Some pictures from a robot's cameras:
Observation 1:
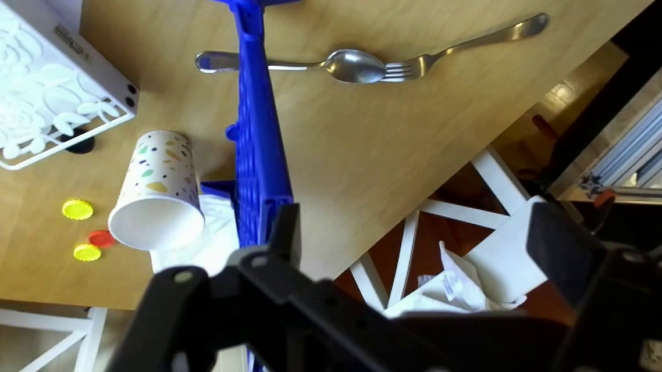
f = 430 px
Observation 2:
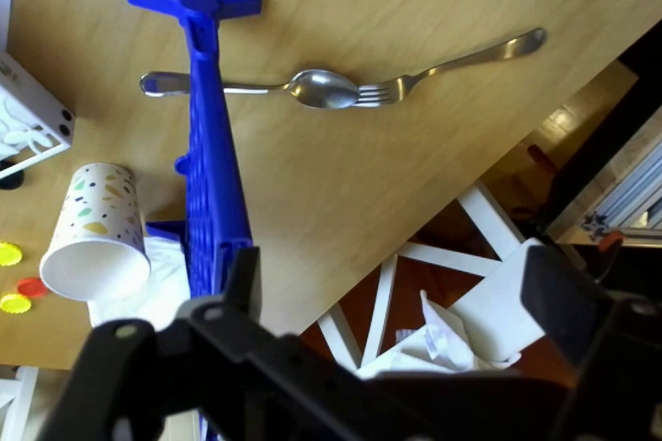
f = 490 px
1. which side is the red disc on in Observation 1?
Left
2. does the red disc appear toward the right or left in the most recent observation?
Left
